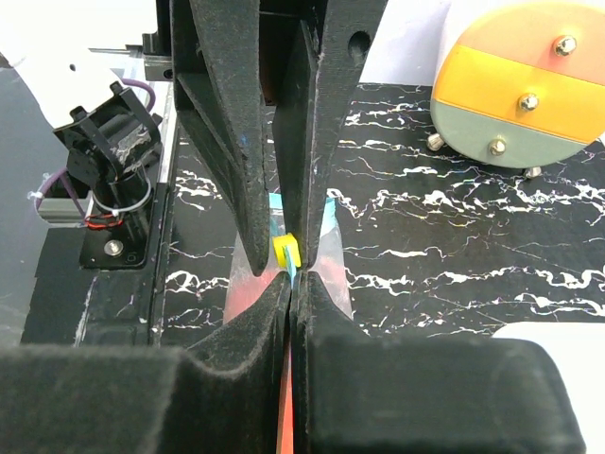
- farther item, the surface at (291, 174) vs the surface at (560, 355): The surface at (560, 355).
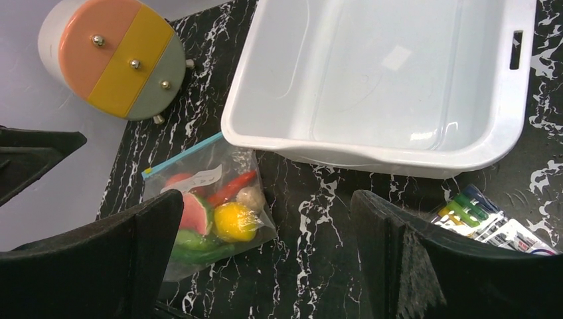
- farther item, the surface at (74, 264) vs the surface at (396, 84): The surface at (396, 84).
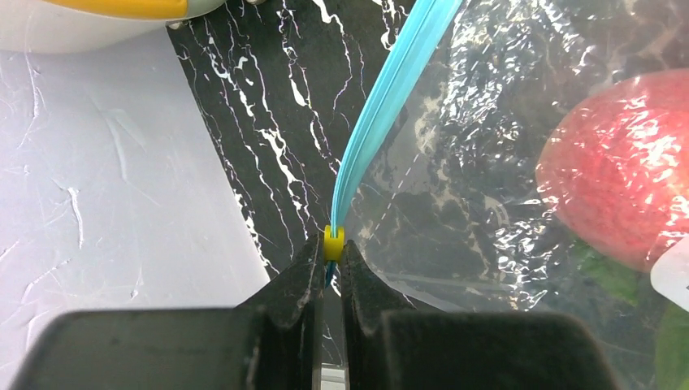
- farther item, the surface at (335, 117) vs the surface at (562, 273): The surface at (335, 117).
